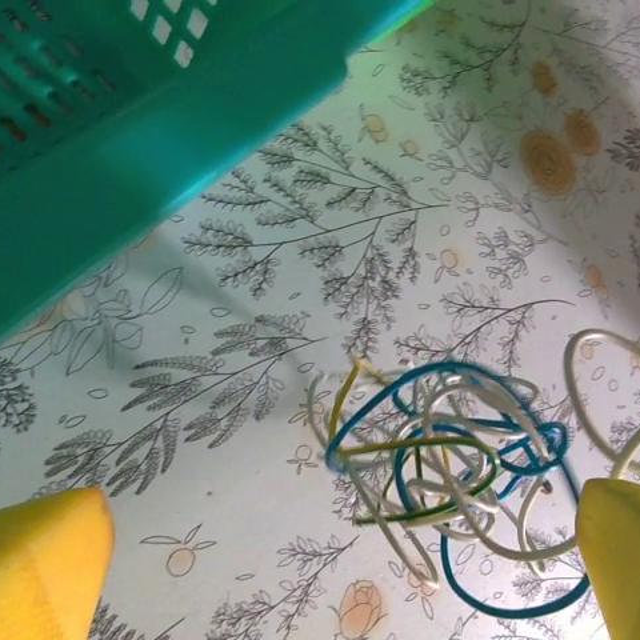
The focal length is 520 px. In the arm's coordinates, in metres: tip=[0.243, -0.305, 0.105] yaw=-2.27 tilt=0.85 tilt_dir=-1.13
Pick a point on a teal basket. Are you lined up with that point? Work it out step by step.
Teal basket: at (103, 172)
Where the gripper would land, going straight down: (226, 498)
Offset right in the image ~ -0.046 m
Offset up in the image ~ 0.047 m
Image right, in the arm's axes = (cos(yaw), sin(yaw)) = (cos(-2.27), sin(-2.27)) = (-0.644, -0.765)
Image up, in the arm's axes = (-sin(yaw), cos(yaw)) = (0.765, -0.644)
Move = offset right * image right + offset up * image up = -0.046 * (-0.644, -0.765) + 0.047 * (0.765, -0.644) = (0.066, 0.005) m
New position = tip + move = (0.243, -0.305) + (0.066, 0.005) = (0.309, -0.300) m
Distance to move = sqrt(0.066**2 + 0.005**2) = 0.066 m
Lined up (within 0.02 m)? 0.066 >= 0.02, so no
